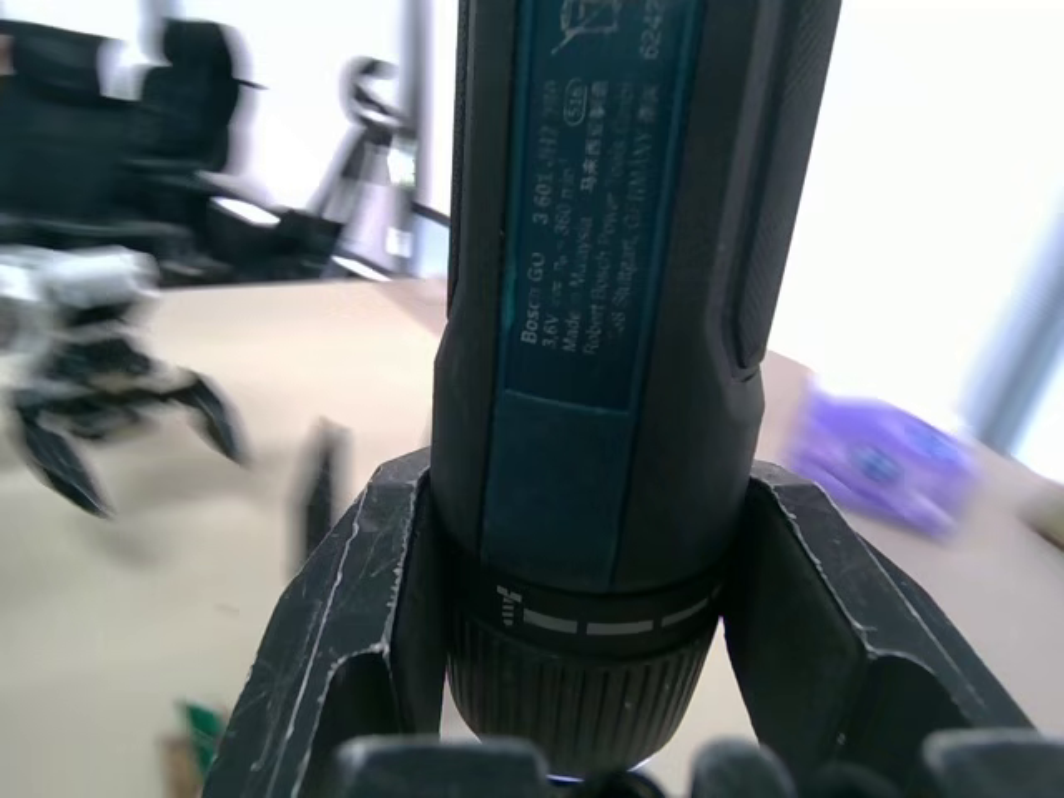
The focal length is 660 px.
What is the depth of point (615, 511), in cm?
6.6
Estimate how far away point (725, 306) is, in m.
0.060
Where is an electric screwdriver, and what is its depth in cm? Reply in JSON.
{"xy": [634, 133], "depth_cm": 5.6}
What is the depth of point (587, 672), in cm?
7.4
